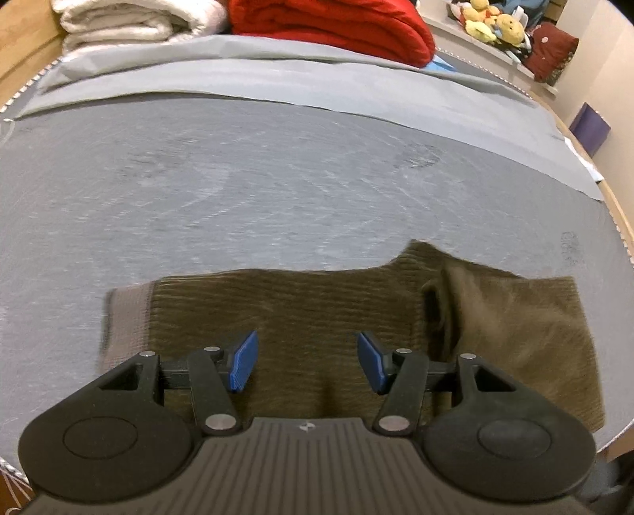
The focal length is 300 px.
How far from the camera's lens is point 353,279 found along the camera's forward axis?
0.289 meters

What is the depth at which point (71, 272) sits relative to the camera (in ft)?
0.884

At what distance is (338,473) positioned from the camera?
0.158 ft

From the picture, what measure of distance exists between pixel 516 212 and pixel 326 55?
57.1 centimetres

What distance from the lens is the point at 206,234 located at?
327mm

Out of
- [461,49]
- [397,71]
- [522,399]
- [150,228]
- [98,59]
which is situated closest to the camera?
[522,399]

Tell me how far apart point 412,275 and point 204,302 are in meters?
0.208

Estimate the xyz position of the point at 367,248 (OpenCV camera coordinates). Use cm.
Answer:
(6.9, -2.8, 35.9)

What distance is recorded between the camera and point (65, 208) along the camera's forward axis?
304mm

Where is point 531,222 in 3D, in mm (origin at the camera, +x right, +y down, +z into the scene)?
(453, -103, 483)

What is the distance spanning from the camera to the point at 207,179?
0.366 metres

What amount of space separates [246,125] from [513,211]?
0.522 metres

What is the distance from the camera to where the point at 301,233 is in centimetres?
35.2

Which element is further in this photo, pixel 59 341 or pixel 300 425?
pixel 59 341

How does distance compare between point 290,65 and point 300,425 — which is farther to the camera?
point 290,65

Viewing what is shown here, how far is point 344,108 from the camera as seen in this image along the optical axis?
512 mm

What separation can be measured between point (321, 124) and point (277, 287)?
340 millimetres

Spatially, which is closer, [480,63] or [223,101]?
[223,101]

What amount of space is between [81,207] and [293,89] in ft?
1.432

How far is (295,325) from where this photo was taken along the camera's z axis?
25.7 centimetres

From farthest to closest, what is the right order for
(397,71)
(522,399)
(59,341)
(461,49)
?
1. (461,49)
2. (397,71)
3. (59,341)
4. (522,399)

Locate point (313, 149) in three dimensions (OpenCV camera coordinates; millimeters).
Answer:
(3, -187, 431)

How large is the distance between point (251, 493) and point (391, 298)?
0.261m
